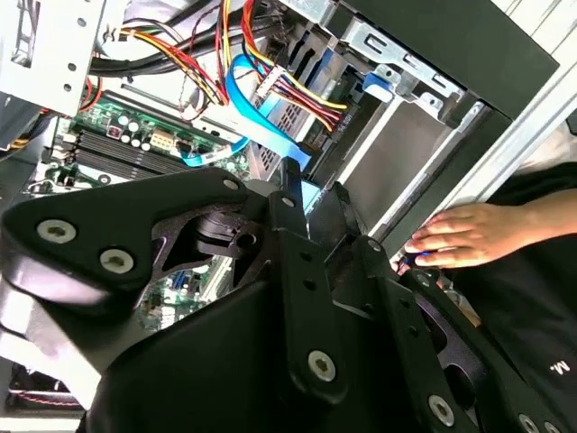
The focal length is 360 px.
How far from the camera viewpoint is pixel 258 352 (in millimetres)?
70

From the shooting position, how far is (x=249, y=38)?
184mm

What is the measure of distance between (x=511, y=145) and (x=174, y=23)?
423 mm

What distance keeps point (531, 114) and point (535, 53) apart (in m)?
0.29

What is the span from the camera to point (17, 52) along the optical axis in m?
0.15

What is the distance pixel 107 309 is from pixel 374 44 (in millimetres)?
168

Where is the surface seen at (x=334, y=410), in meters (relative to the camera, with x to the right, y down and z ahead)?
(0.009, 0.036, 0.065)

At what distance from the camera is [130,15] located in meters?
0.28

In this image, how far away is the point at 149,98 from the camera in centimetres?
32.3

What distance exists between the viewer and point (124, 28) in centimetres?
24.6

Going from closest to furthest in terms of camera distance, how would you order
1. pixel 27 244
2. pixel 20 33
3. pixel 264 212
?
1. pixel 27 244
2. pixel 264 212
3. pixel 20 33

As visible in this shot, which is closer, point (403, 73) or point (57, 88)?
point (57, 88)

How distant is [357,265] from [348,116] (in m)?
0.12

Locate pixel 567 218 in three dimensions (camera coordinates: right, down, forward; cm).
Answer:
(39.0, 0.6, 49.0)

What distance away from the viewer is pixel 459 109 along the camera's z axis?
20.8cm

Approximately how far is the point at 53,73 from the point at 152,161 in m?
0.19

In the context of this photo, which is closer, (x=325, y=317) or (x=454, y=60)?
(x=325, y=317)

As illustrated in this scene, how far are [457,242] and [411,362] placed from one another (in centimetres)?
46.2

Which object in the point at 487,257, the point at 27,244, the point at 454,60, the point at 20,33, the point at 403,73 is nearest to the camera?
the point at 27,244

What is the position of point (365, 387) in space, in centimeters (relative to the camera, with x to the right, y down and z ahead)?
(1.6, 3.6, 7.3)

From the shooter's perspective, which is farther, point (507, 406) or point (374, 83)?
point (374, 83)

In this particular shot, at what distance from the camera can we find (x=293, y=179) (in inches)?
5.43

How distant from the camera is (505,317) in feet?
2.28
